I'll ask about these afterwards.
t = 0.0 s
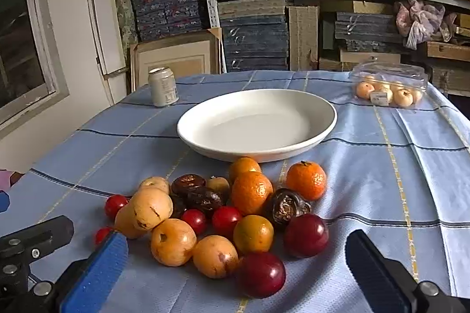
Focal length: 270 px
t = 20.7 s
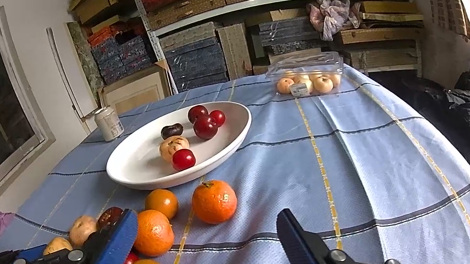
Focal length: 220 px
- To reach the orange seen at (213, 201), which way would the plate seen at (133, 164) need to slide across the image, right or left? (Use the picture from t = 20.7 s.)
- Right.
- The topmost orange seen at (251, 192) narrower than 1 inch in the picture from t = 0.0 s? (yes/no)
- No.
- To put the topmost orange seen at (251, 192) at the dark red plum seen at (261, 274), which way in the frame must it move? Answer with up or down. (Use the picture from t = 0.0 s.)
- Down.
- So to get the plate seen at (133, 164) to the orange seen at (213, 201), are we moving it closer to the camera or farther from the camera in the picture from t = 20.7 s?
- Closer.
